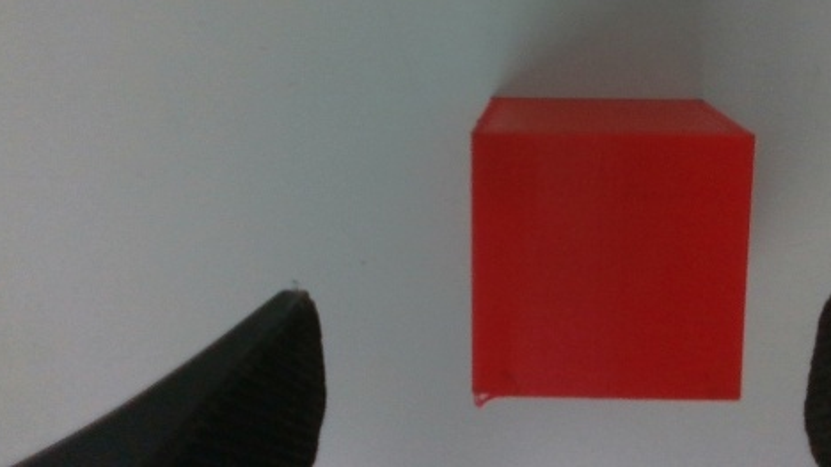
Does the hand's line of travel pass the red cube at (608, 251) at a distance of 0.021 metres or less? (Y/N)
Y
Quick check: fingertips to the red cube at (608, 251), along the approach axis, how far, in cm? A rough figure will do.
around 3 centimetres
